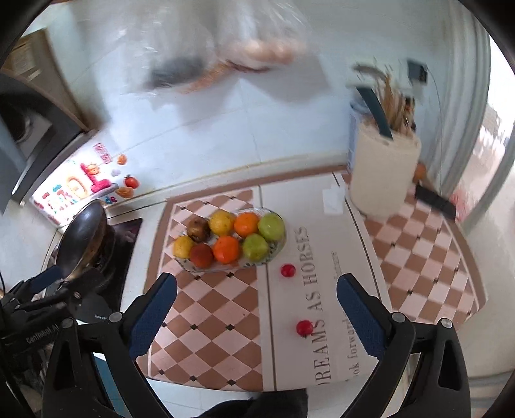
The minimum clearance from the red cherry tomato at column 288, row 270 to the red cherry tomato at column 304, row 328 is 9.5 centimetres.
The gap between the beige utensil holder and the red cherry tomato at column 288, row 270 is 21.7 centimetres.
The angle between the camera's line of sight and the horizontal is 48°.
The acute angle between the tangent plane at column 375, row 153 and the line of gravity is 1°.
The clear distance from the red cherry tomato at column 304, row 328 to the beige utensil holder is 28.3 centimetres.
